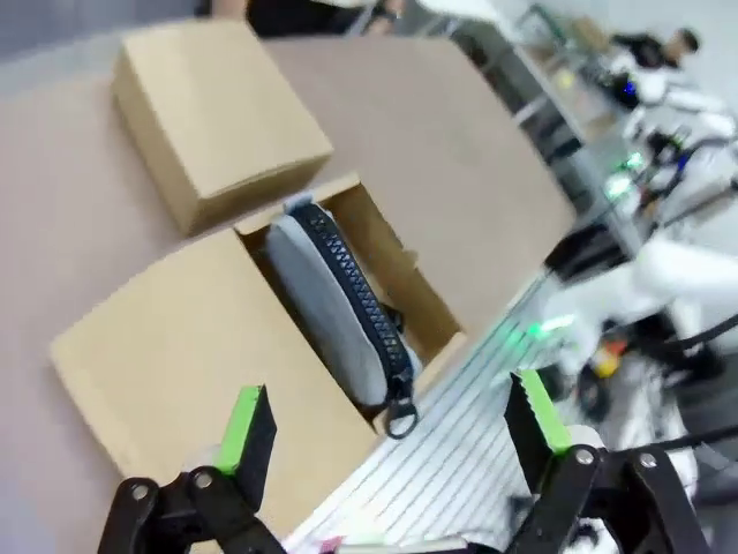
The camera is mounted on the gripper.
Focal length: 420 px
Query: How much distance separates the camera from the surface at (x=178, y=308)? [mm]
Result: Approx. 331 mm
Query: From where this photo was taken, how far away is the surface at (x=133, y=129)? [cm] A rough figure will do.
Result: Approx. 42 cm
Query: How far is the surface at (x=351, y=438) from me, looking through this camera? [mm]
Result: Approx. 368 mm
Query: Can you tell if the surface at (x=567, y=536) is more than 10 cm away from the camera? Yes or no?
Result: No
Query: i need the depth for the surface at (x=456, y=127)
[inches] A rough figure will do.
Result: Approx. 32 in
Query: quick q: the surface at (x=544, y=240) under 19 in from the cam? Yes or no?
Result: No
